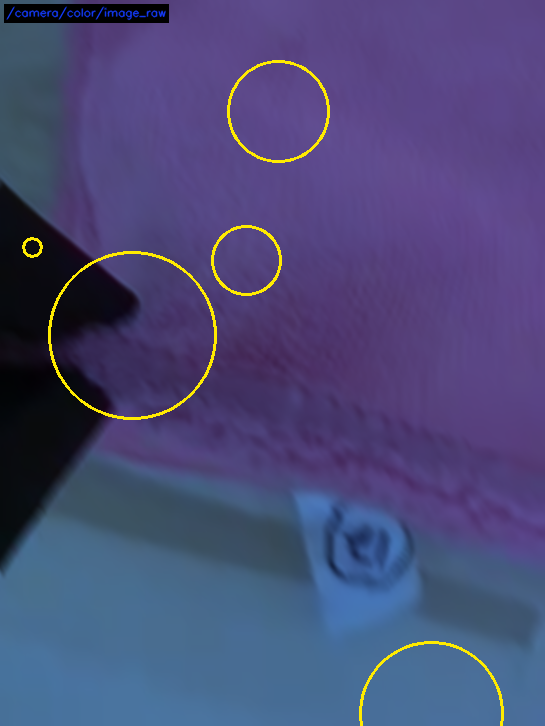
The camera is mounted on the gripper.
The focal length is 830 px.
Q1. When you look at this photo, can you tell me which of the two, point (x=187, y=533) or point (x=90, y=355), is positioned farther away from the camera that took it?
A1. Point (x=187, y=533)

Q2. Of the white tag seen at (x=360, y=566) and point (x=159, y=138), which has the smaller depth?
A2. Point (x=159, y=138)

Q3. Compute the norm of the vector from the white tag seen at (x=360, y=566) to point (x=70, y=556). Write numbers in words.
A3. Sixty-two millimetres

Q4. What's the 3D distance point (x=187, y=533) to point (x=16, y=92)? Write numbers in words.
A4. Ninety-eight millimetres

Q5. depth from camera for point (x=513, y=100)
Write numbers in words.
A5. One hundred forty-eight millimetres

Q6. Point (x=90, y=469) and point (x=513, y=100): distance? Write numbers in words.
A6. One hundred thirteen millimetres

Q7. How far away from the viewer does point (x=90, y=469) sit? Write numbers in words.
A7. One hundred seventy-eight millimetres

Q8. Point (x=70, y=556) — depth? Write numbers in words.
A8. One hundred eighty-two millimetres

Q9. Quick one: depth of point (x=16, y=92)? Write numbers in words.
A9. One hundred sixty-three millimetres

